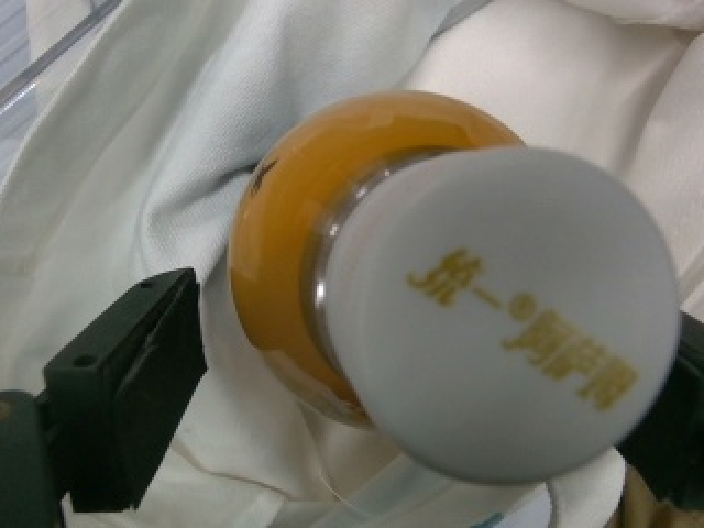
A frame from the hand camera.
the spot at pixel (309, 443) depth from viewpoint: 0.183 m
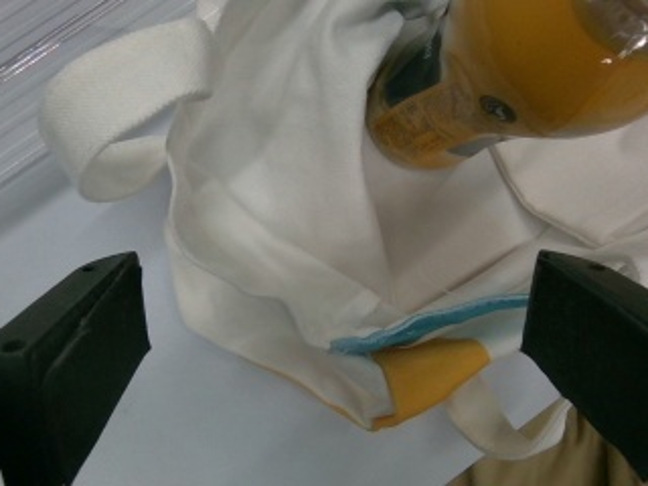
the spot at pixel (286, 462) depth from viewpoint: 0.230 m
